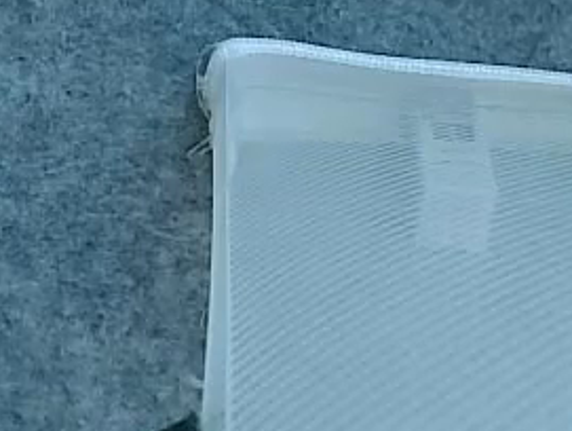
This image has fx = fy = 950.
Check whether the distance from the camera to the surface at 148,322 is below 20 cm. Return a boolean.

false

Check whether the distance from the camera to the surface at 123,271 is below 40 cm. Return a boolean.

true

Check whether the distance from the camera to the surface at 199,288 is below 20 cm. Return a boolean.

false

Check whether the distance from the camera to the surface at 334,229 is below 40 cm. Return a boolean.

true

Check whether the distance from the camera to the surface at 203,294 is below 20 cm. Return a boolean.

false

